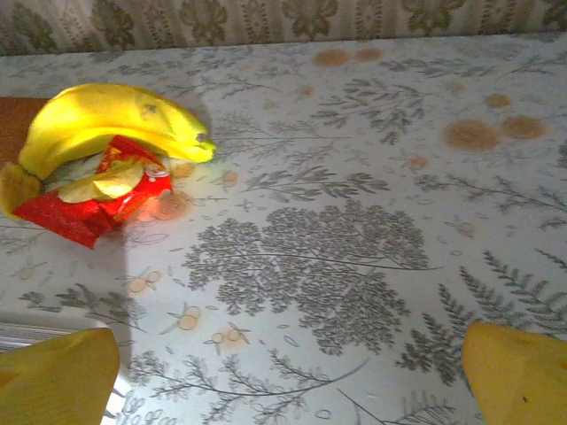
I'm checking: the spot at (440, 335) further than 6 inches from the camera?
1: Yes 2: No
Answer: 1
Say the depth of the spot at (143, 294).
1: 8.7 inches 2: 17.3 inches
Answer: 1
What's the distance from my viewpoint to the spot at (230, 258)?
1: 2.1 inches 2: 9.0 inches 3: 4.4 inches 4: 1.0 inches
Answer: 2
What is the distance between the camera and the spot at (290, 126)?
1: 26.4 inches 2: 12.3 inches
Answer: 2
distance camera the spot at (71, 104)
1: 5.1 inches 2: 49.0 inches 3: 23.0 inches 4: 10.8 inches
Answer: 4
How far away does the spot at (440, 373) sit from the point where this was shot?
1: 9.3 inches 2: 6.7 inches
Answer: 2
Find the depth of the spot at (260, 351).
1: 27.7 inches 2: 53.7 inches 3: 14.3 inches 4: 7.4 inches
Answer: 4
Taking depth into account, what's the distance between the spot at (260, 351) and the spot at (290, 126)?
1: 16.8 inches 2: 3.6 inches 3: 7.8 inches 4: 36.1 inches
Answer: 3
